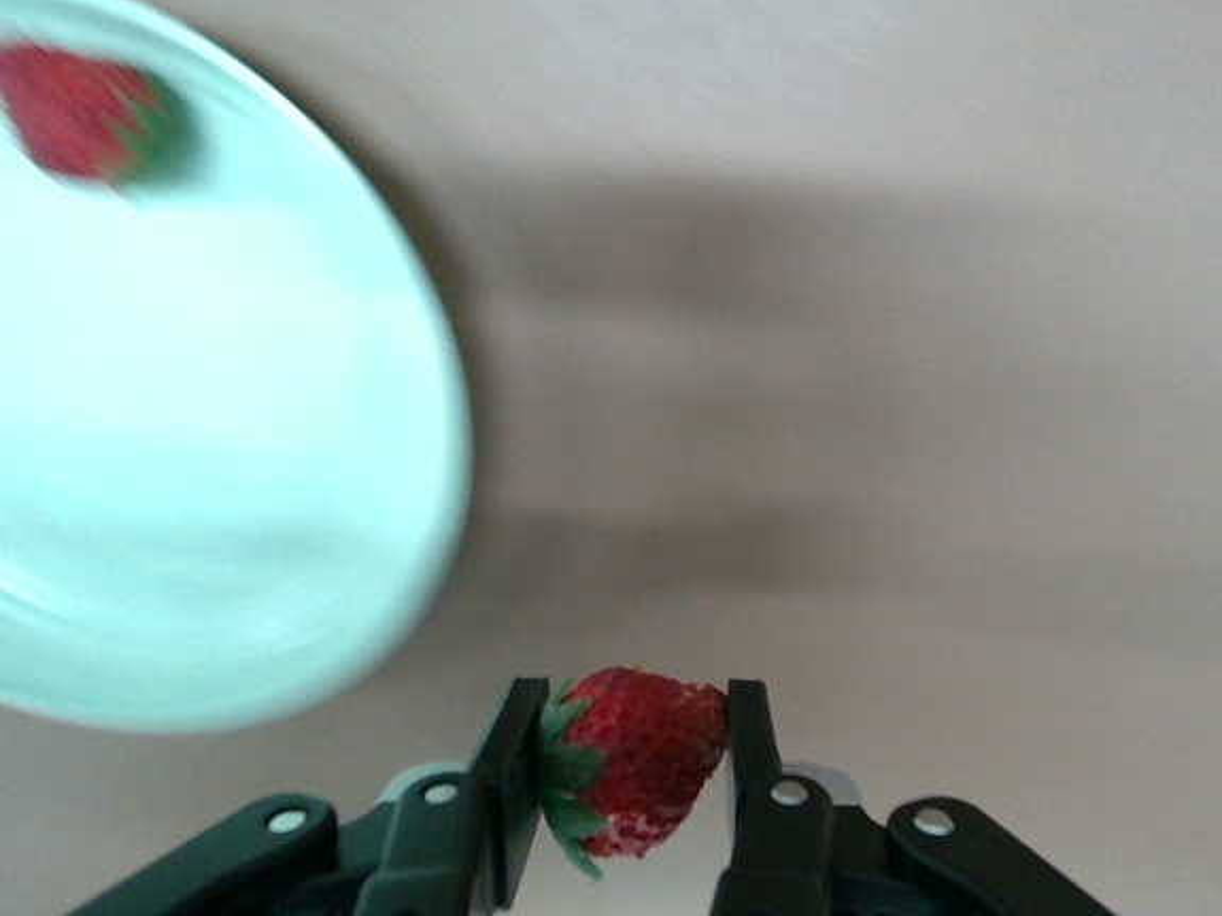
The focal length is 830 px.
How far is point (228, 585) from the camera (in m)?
0.246
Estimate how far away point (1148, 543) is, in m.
0.249
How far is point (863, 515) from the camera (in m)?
0.246
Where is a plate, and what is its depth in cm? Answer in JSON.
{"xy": [239, 438], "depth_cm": 23.2}
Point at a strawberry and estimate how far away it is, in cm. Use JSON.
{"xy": [630, 736], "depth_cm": 13.5}
